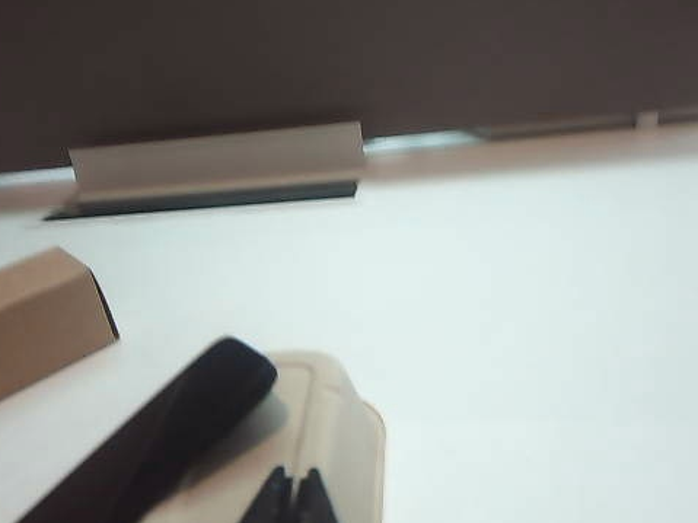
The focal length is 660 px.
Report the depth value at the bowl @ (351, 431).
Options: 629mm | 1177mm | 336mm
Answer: 336mm
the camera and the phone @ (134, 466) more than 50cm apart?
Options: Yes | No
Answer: No
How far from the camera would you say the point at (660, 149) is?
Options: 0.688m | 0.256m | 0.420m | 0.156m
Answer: 0.688m
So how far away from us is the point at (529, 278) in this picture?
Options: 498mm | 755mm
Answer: 498mm
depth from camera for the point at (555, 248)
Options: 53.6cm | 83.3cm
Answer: 53.6cm
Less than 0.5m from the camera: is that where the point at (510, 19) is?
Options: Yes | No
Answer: No
